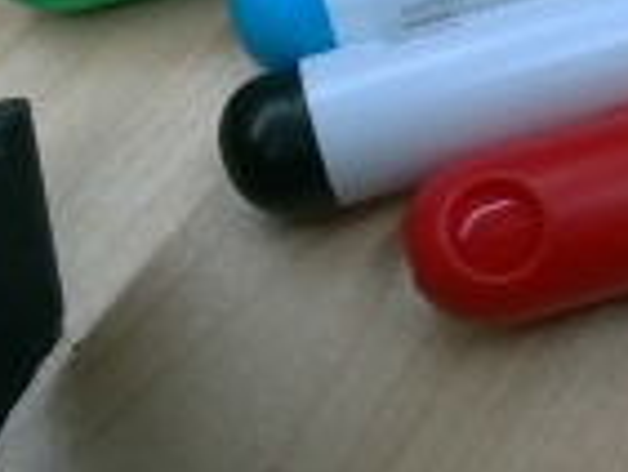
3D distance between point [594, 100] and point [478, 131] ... 1.2 centimetres
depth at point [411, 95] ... 9.1 centimetres
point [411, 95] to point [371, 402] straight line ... 3.0 centimetres
